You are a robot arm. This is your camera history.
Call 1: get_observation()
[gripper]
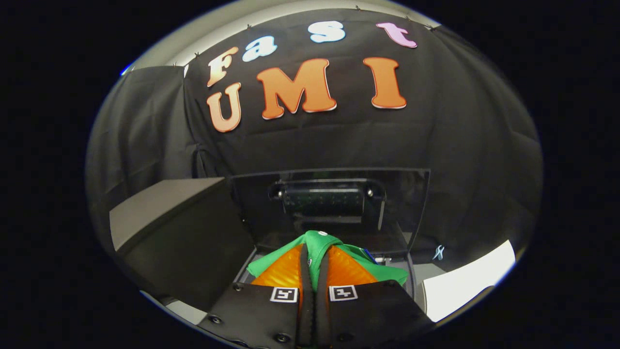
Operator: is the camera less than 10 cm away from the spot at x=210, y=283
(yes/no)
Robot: no
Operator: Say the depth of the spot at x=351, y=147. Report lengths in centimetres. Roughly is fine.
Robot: ~72 cm
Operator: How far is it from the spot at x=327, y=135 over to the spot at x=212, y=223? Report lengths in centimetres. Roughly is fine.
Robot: ~63 cm
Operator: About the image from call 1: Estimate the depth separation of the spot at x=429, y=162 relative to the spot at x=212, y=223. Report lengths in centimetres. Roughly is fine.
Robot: ~33 cm
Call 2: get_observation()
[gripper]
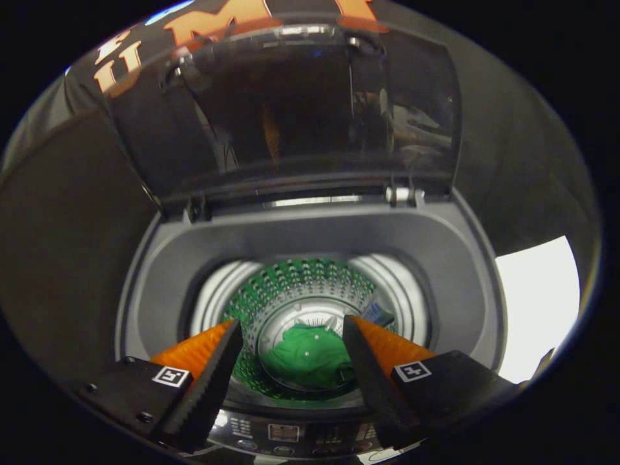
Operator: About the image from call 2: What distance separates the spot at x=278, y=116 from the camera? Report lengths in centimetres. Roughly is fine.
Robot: ~23 cm
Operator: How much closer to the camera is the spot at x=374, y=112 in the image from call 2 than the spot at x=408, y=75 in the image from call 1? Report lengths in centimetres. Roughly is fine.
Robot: 26 cm
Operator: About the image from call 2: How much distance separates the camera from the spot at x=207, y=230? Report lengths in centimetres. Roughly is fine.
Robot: ~23 cm
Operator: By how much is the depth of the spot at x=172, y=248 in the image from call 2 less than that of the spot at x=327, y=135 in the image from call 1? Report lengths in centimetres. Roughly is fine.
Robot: 50 cm
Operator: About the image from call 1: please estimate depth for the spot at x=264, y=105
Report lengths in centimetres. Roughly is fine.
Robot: ~72 cm
